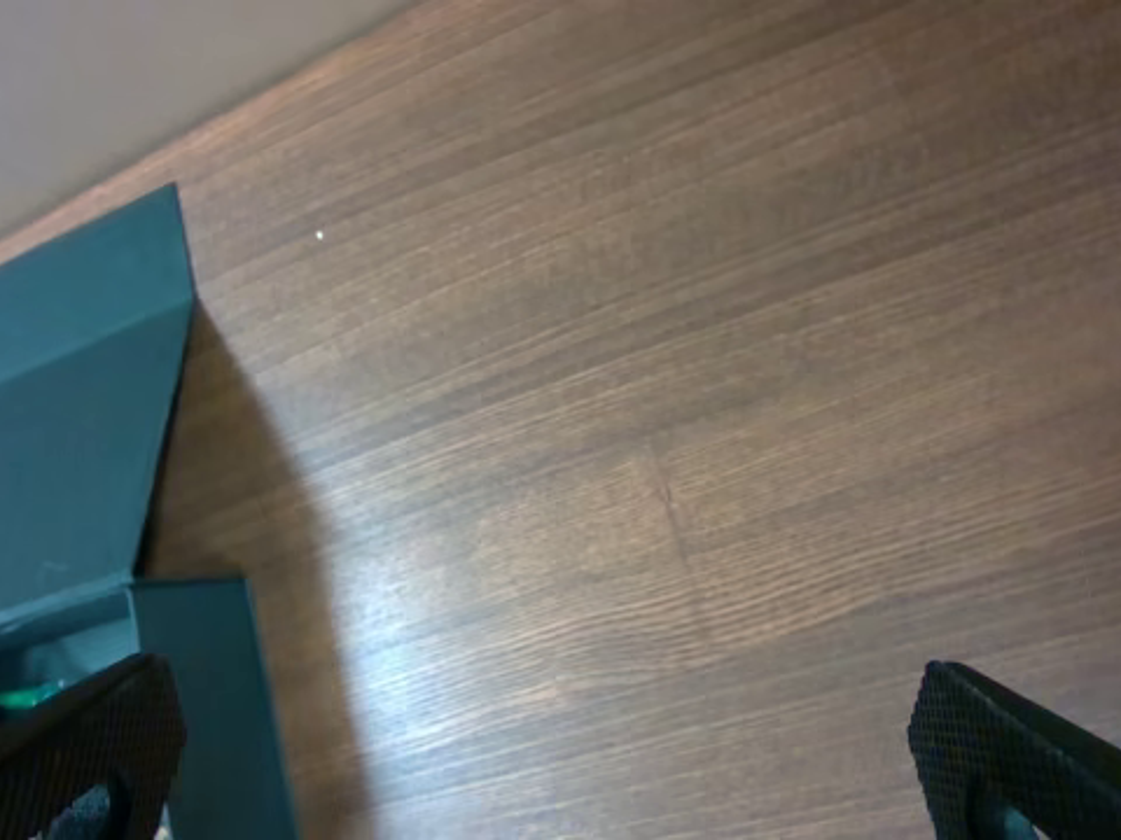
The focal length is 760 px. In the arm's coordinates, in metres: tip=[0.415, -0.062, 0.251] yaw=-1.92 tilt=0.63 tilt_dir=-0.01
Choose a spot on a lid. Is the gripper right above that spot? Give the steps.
Lid: at (8, 540)
Where the gripper would land: (687, 583)
Offset right in the image ≈ -0.334 m
Offset up in the image ≈ 0.016 m
Image right, in the arm's axes = (cos(yaw), sin(yaw)) = (cos(-1.92), sin(-1.92)) = (-0.342, -0.940)
Image up, in the arm's axes = (-sin(yaw), cos(yaw)) = (0.940, -0.342)
Move = offset right * image right + offset up * image up = -0.334 * (-0.342, -0.940) + 0.016 * (0.940, -0.342) = (0.129, 0.308) m
Target = tip + move = (0.415, -0.062) + (0.129, 0.308) = (0.544, 0.246) m
Distance to move = sqrt(0.129^2 + 0.308^2) = 0.334 m
Lined up (within 0.02 m)? 0.334 >= 0.02, so no
